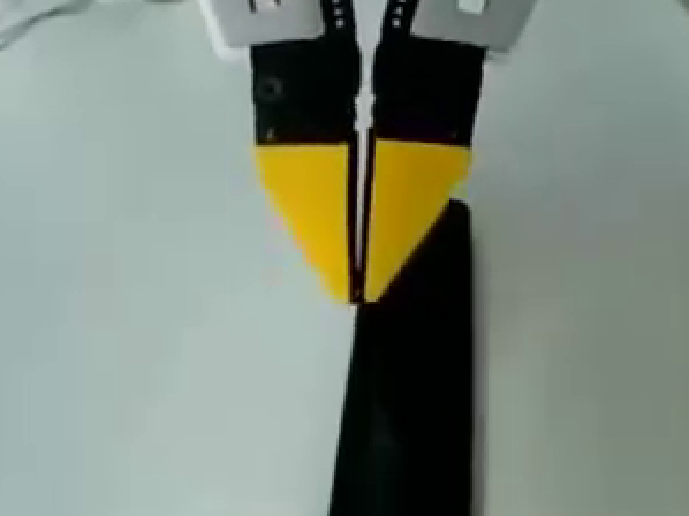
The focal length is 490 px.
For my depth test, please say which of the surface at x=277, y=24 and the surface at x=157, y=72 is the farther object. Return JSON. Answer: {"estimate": "surface at x=157, y=72"}
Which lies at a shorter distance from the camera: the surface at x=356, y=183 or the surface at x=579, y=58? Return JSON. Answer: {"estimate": "surface at x=356, y=183"}
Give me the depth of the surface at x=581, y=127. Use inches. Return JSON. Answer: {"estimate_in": 9.3}
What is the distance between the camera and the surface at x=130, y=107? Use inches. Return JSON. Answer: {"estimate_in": 12.3}
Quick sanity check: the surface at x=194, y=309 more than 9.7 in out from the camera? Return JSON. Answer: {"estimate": false}
